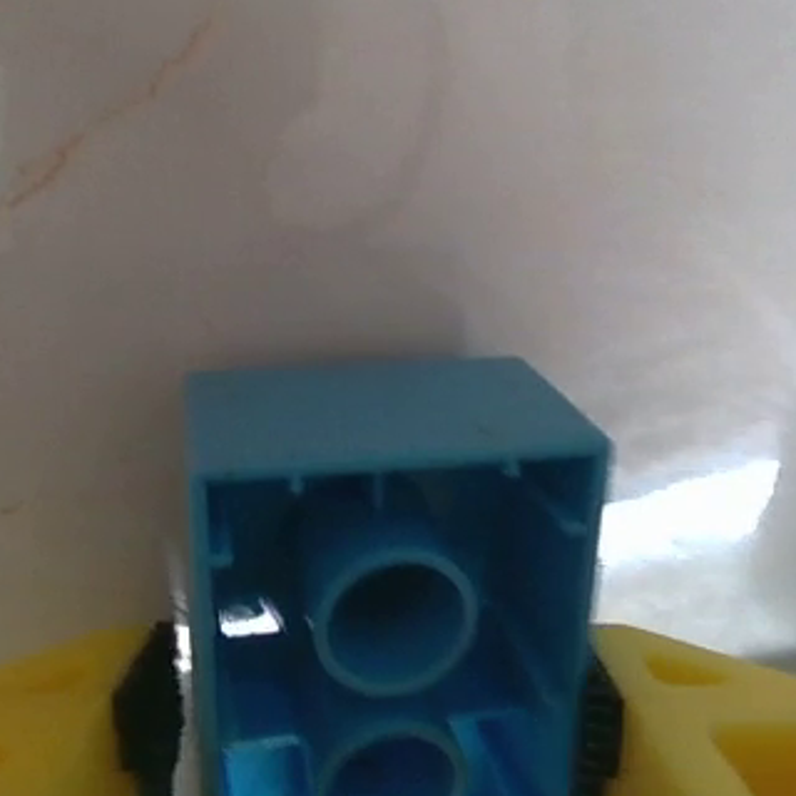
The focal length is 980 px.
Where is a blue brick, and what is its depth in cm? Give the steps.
Location: (394, 516)
Endpoints: (192, 633), (585, 633)
Size in pixels = 585 - 192 = 393 px
Real size ~ 3.1 cm
Depth = focal length * real size / size in pixels = 980 * 3.1 / 393 = 7.7 cm
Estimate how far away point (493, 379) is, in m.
0.086
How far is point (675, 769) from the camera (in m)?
0.063
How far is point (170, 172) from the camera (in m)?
0.084
